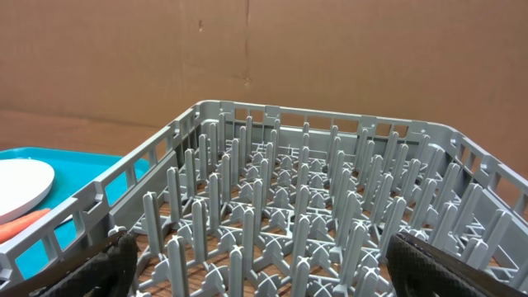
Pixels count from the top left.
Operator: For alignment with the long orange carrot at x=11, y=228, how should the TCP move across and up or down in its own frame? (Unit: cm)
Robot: 29.6 cm to the left and 14.5 cm down
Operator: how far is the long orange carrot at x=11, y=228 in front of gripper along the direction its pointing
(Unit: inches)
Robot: Roughly 6.7 in
